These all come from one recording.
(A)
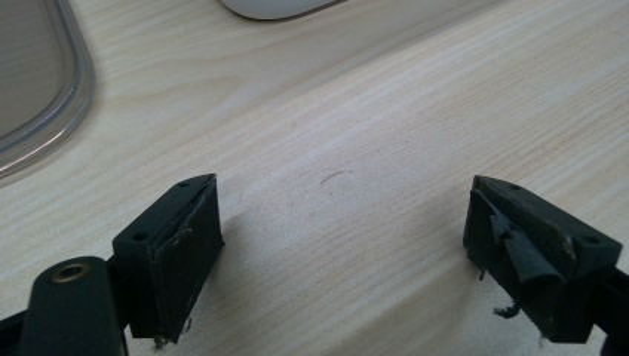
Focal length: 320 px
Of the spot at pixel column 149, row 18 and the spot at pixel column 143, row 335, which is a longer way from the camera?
spot at pixel column 149, row 18

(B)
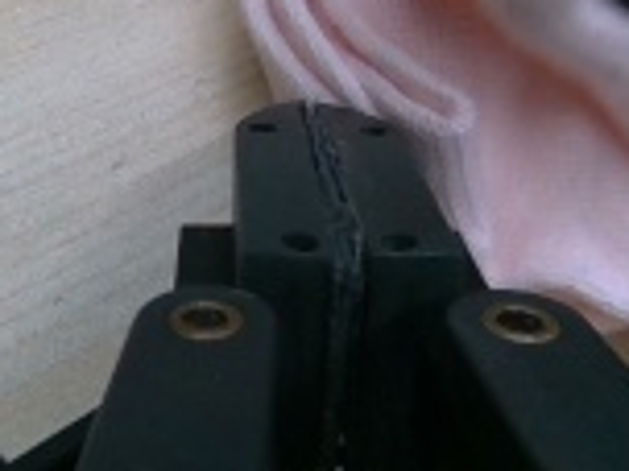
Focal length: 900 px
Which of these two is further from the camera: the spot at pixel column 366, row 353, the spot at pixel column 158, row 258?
spot at pixel column 158, row 258

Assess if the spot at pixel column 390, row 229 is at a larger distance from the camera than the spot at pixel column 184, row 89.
No

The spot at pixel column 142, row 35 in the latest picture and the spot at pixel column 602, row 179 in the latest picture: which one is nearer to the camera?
spot at pixel column 602, row 179 in the latest picture

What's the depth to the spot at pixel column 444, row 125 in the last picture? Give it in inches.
4.1

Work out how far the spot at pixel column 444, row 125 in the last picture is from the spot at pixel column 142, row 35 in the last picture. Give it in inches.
1.8

